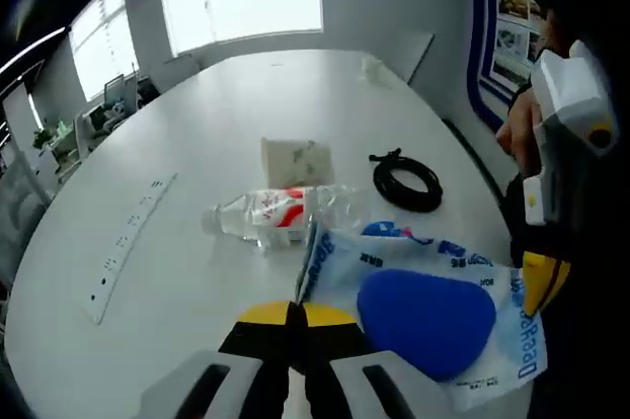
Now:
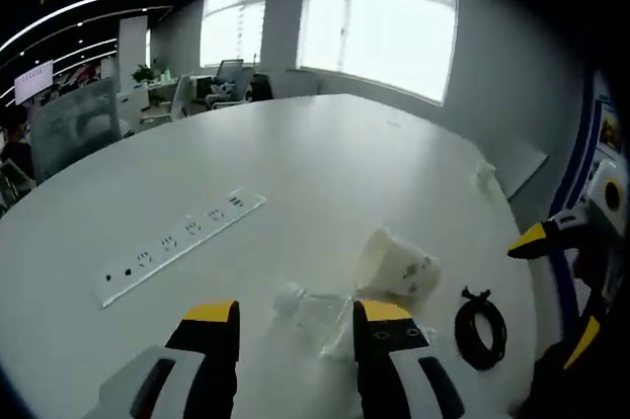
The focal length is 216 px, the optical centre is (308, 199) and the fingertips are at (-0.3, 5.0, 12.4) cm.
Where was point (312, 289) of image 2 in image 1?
[224, 202]
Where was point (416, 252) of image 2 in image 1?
[300, 141]
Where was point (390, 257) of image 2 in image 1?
[272, 151]
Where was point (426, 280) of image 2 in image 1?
[319, 158]
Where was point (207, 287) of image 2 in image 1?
[160, 257]
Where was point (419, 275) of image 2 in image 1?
[309, 156]
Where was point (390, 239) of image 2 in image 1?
[267, 139]
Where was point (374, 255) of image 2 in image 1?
[267, 159]
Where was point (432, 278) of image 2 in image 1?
[324, 155]
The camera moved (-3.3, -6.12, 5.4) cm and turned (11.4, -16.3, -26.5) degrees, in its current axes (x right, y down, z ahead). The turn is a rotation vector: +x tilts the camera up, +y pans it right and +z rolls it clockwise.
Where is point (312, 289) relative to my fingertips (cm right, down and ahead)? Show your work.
In image 1: (224, 202)
Lens distortion: too large to triangulate
Depth by eye ~ 22.2 cm
Right of the camera ~ 0.4 cm
Down from the camera ~ 9.8 cm
From the fingertips = (right, down, depth) - fingertips = (0.4, 9.8, 22.2) - (-0.3, 5.0, 12.4) = (0.7, 4.8, 9.8) cm
Is that point where the fingertips would close? no
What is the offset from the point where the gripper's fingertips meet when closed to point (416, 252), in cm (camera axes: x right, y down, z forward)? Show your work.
In image 1: (300, 141)
Lens distortion: too large to triangulate
Depth by eye ~ 19.4 cm
Right of the camera ~ 10.9 cm
Down from the camera ~ 5.3 cm
From the fingertips = (right, down, depth) - fingertips = (10.9, 5.3, 19.4) - (-0.3, 5.0, 12.4) = (11.2, 0.3, 7.0) cm
Is that point where the fingertips would close? no
